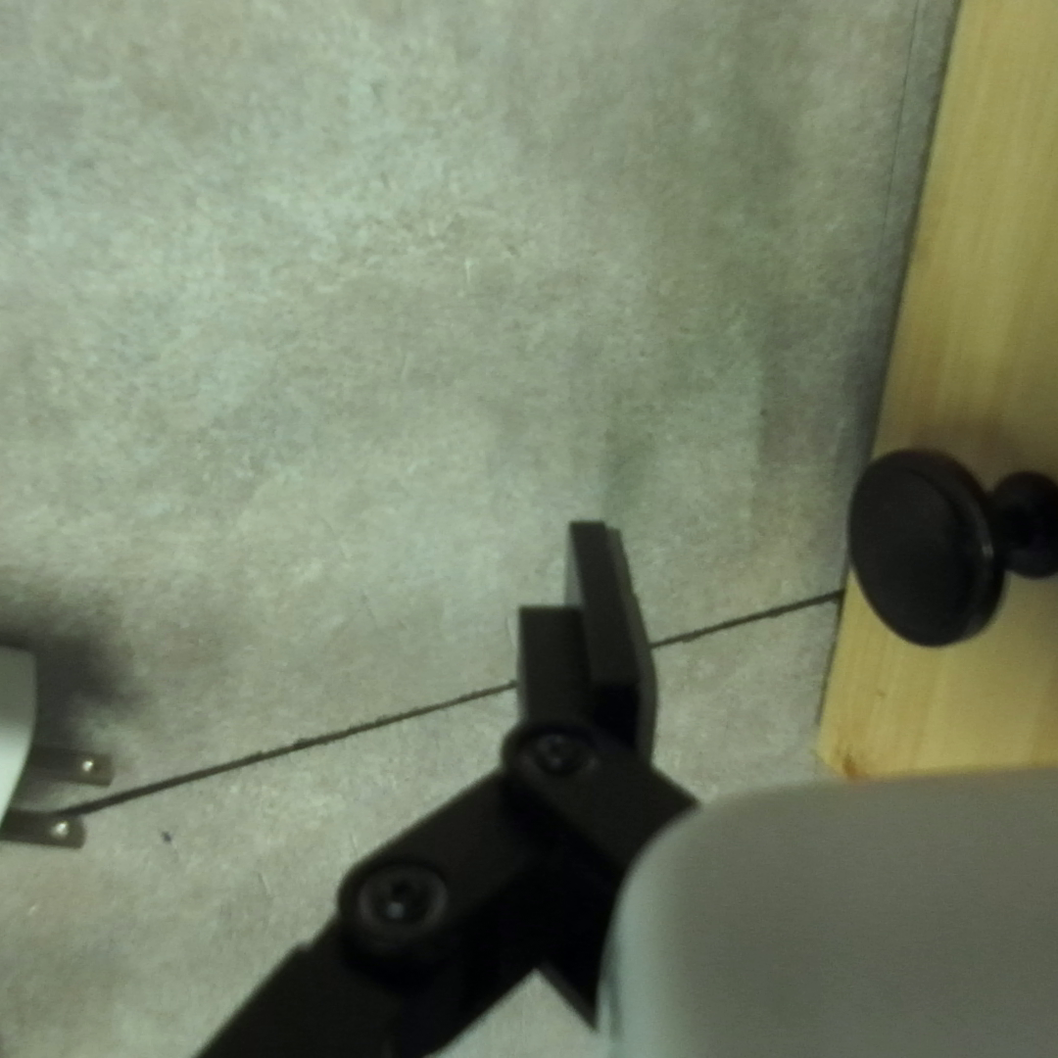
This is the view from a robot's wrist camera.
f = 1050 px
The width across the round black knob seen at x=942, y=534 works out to 3.3 centimeters.
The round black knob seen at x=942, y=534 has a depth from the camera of 16.6 centimeters.
